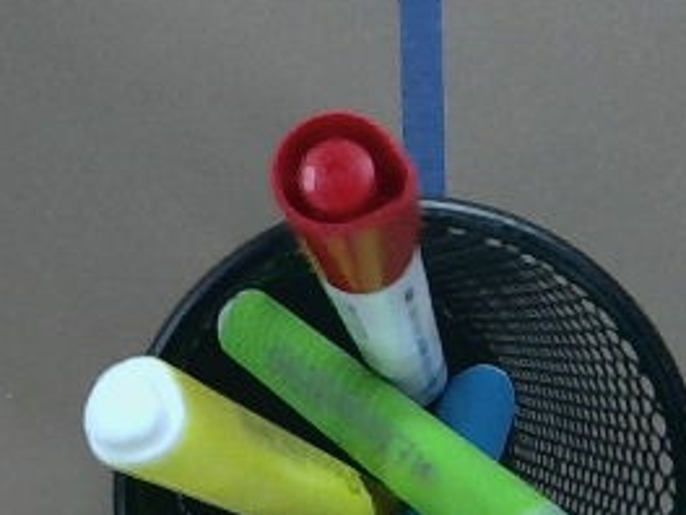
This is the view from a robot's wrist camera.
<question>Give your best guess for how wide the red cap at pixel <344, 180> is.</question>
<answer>In reality, the red cap at pixel <344, 180> is 1.5 centimeters wide.</answer>
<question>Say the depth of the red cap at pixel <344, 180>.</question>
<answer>The red cap at pixel <344, 180> sits 14.0 centimeters from the camera.</answer>
